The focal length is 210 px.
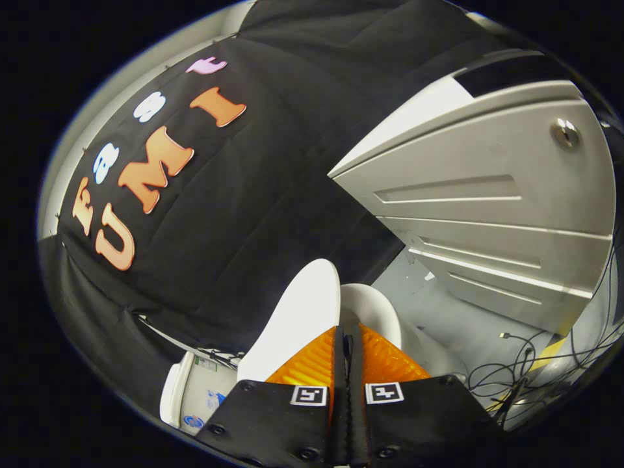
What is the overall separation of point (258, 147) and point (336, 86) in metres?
0.572

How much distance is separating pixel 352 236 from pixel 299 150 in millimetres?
582

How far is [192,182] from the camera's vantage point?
884 millimetres

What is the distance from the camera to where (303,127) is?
0.914 metres

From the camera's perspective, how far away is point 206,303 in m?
1.030

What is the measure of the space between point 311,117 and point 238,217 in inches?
26.25

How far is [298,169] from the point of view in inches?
38.01

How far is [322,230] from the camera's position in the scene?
3.479 feet

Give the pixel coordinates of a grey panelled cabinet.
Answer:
(484,188)

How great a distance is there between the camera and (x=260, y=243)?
3.341ft

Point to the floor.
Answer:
[444,305]

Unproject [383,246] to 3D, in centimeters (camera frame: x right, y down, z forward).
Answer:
(40.9, 8.4, 115.1)

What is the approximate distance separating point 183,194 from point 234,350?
45.58 inches

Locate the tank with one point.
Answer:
[194, 390]

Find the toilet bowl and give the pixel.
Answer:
(376, 312)

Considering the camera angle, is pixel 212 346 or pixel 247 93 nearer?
pixel 247 93

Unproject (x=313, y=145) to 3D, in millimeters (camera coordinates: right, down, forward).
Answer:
(-7, -499, 948)

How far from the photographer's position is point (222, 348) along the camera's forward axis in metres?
1.134

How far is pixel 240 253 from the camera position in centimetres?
100.9
